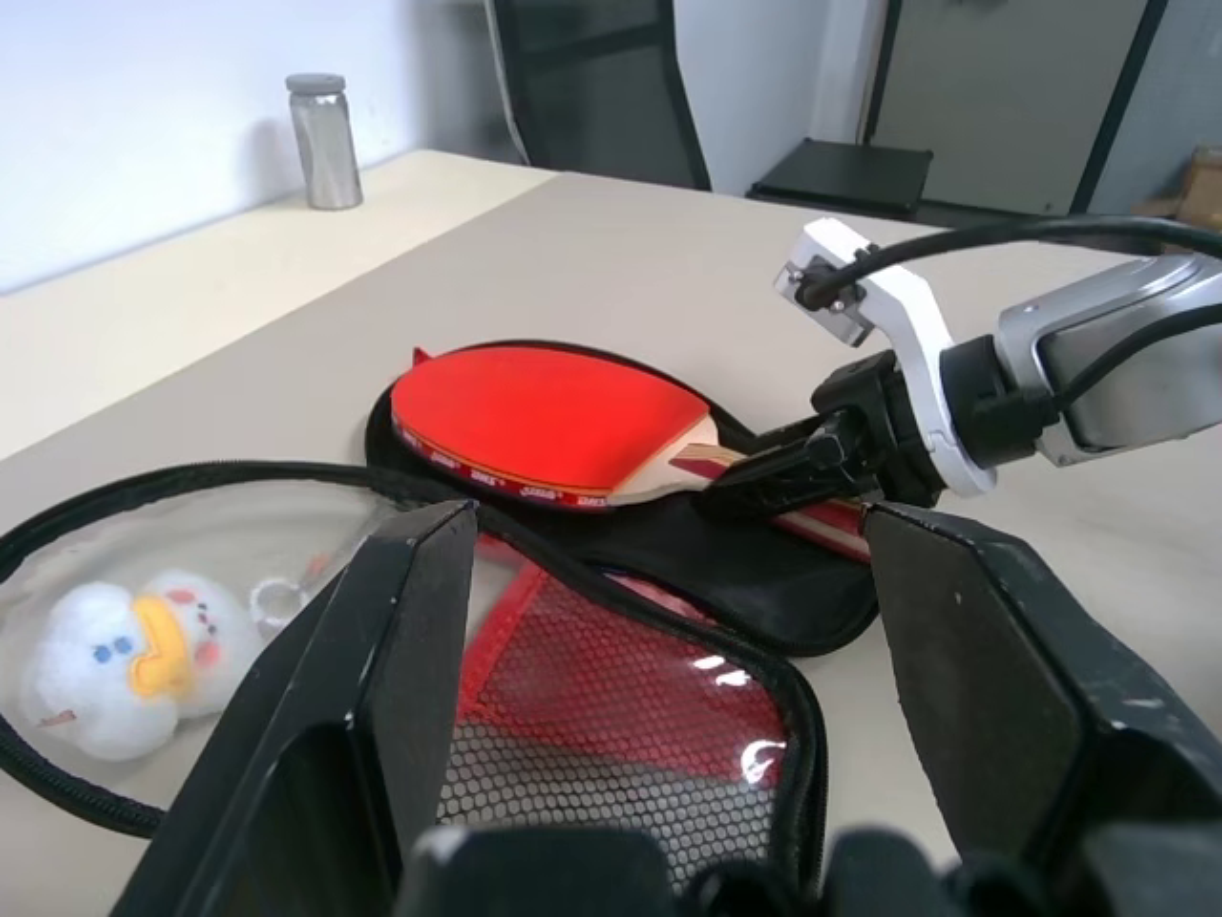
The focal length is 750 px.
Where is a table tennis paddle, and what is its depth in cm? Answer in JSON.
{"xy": [537, 444], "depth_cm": 35.0}
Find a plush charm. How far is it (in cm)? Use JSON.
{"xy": [125, 663], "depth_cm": 23.3}
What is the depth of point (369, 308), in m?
0.531
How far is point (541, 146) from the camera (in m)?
0.939
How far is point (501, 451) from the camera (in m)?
0.342
